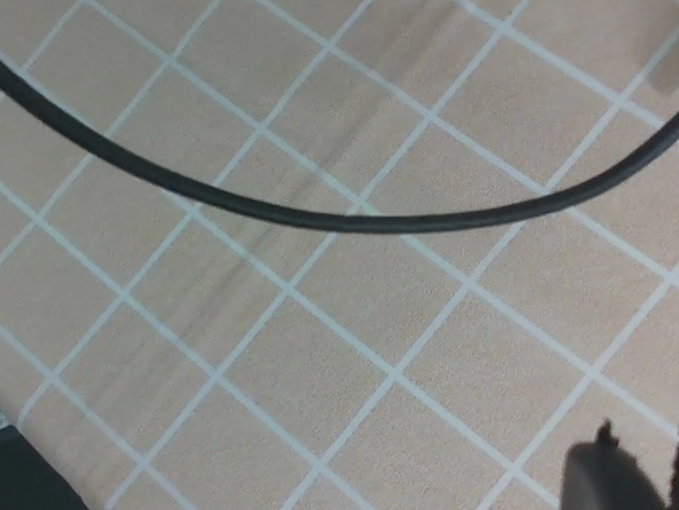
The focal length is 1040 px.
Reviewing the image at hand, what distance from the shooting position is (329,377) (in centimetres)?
36.1

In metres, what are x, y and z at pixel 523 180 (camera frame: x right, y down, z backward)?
(0.063, -0.026, -0.367)

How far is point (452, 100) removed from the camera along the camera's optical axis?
0.38 m

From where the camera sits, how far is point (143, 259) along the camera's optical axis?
0.39 meters

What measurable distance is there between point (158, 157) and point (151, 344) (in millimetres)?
73

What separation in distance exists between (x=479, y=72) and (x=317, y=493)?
15.9 cm

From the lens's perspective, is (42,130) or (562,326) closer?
(562,326)

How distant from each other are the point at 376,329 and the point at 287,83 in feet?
0.33

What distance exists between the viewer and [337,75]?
0.39 meters

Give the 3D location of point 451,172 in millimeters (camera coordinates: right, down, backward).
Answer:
(39, -29, -373)

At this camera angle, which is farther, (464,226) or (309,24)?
(309,24)

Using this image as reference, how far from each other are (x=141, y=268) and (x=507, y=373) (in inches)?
5.43

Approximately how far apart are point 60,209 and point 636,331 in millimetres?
214

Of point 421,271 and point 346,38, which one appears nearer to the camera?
point 421,271

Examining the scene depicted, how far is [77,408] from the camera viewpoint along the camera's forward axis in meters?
0.37

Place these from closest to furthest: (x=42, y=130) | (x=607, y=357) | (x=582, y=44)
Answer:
(x=607, y=357) < (x=582, y=44) < (x=42, y=130)

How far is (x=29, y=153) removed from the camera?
405 millimetres

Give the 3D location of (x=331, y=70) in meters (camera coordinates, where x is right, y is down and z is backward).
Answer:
(-0.003, -0.069, -0.391)

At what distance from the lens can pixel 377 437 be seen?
35.3 cm

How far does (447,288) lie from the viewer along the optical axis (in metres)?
0.36

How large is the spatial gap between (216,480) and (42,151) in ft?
0.49

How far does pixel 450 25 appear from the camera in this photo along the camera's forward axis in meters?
0.39

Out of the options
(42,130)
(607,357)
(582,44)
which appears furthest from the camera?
(42,130)
